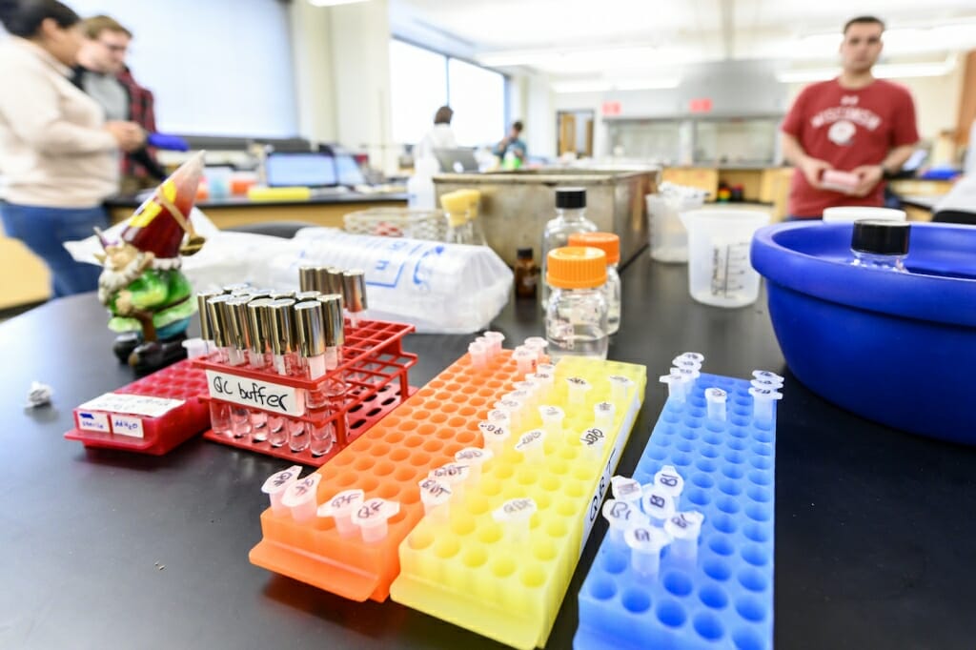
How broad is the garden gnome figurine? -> 0.075 metres
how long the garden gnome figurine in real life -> 0.182 metres
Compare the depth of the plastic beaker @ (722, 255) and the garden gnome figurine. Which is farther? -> the plastic beaker
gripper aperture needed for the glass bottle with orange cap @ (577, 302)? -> 0.055 metres
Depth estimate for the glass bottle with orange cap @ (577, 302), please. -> 0.640 metres
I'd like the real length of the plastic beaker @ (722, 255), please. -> 0.115 metres
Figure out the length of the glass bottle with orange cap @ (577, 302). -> 0.102 metres
